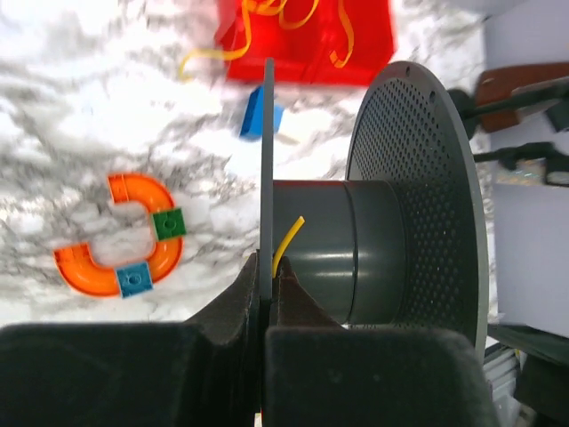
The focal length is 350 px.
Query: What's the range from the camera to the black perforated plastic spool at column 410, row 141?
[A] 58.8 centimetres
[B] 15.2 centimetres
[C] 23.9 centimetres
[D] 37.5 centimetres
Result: B
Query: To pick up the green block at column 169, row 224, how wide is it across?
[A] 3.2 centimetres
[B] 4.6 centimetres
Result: A
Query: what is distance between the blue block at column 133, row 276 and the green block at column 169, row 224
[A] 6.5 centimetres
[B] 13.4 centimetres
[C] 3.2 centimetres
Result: A
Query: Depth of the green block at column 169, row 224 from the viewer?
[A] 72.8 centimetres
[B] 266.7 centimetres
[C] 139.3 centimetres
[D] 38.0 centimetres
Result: D
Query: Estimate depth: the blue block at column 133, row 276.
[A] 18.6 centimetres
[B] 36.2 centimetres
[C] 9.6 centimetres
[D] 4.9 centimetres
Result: B
